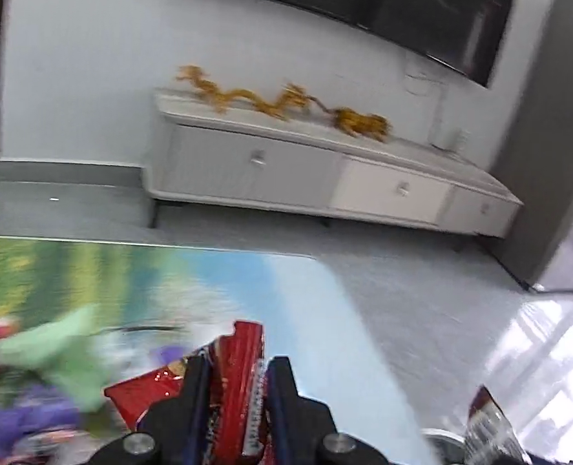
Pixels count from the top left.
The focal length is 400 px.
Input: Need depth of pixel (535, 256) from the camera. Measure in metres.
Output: 1.809
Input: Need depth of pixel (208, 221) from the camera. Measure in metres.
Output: 1.434
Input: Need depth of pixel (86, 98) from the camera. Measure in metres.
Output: 1.243
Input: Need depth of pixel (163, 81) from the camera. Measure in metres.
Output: 1.307
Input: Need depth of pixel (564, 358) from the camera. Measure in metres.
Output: 1.438
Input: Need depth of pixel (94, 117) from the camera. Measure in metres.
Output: 1.292
